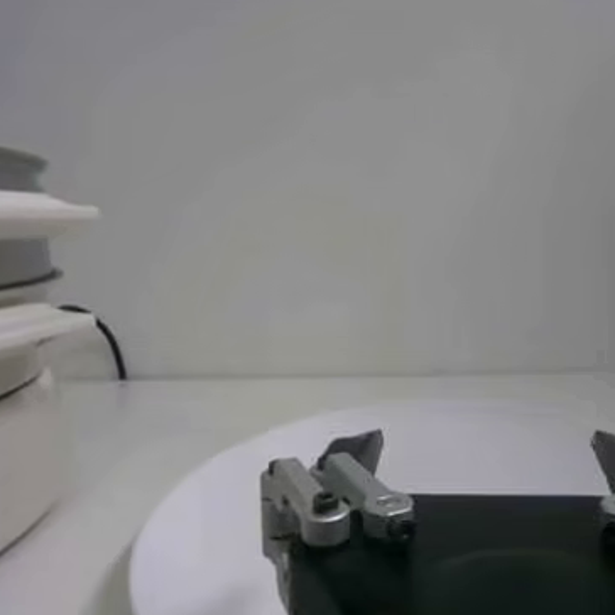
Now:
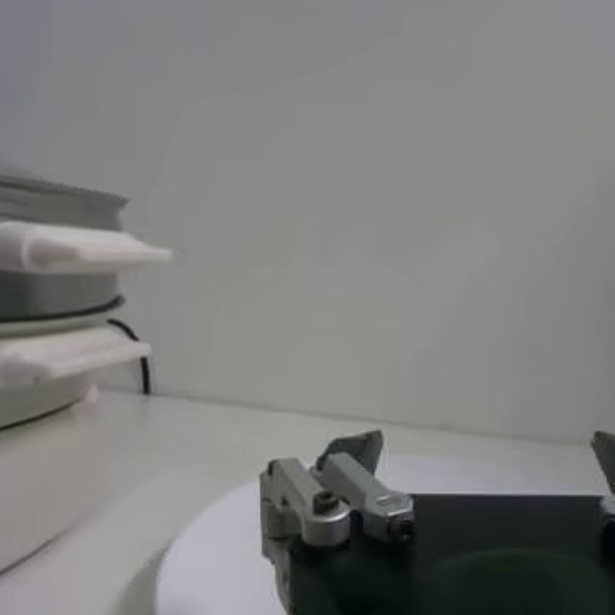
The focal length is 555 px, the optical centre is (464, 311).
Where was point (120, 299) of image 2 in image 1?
[57, 272]
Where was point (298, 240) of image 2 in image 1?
[255, 196]
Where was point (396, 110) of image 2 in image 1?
[338, 40]
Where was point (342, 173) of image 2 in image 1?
[291, 116]
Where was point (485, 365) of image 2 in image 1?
[471, 302]
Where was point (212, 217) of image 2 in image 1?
[159, 182]
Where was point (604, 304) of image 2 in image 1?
[586, 222]
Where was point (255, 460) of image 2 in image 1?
[243, 427]
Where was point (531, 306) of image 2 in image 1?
[510, 234]
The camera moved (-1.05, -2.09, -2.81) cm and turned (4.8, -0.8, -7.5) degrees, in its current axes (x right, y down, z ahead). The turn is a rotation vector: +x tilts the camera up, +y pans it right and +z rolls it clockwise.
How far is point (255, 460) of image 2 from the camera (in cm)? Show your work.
Match in image 1: (243, 427)
Lens distortion: small
Corrected for the turn = (243, 427) rotated by (-4.8, 0.8, 7.5) degrees = (231, 445)
Parallax in x = 231 - 255 = -24 px
Pixels from centre = 231 - 464 = -233 px
Depth = (focal length × move right - pixels from centre × move ahead) / parallax = (555 × (-1.05) - (-233) × (-2.81)) / (-24) = (-582.75 - 654.73) / (-24) = -1237.48 / (-24) = 51.6 cm
